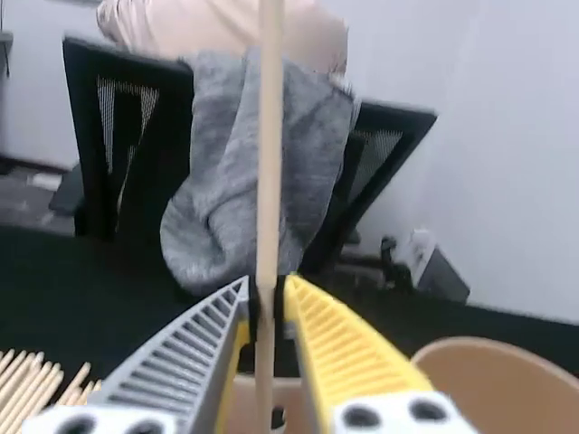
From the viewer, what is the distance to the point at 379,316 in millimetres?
471

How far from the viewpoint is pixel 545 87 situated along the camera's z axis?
1.082 meters

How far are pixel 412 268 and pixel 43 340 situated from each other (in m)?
1.413

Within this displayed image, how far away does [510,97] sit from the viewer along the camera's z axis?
1.211m

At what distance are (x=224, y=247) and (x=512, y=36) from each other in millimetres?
1288

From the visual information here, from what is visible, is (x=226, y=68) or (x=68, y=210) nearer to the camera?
(x=226, y=68)

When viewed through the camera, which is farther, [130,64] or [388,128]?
[388,128]

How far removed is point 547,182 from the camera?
102.2 centimetres

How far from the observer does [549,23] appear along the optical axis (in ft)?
3.622

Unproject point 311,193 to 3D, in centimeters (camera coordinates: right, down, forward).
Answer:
(3.8, -2.1, 48.7)

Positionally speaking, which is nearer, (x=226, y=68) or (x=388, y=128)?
(x=226, y=68)

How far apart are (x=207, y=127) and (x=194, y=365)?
34.4 cm

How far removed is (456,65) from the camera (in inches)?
60.76

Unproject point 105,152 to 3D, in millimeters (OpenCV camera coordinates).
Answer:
(-221, -75, 524)

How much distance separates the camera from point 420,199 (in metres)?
1.600

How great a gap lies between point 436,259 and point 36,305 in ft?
4.254

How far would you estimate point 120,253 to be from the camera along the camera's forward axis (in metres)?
0.472
